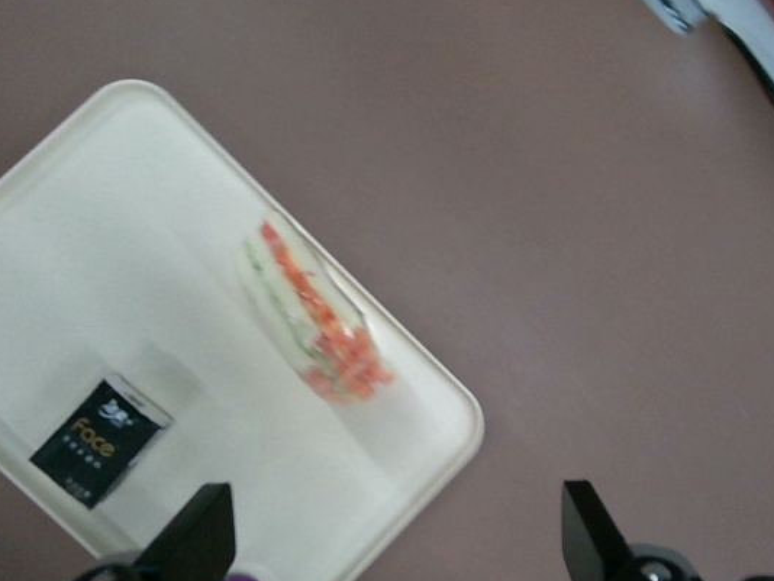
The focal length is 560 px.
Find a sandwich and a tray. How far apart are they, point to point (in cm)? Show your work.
Sandwich: pixel (315, 318), depth: about 37.0 cm
Tray: pixel (55, 251), depth: about 40.3 cm
Difference across the image: about 20.2 cm
Depth difference = 40.3 - 37.0 = 3.3 cm
Distance = sqrt(difference across the image^2 + depth difference^2) = sqrt(20.2^2 + 3.3^2) = 20.5 cm
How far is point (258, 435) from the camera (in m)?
0.413
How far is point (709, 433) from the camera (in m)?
0.455
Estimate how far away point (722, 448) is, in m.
0.456
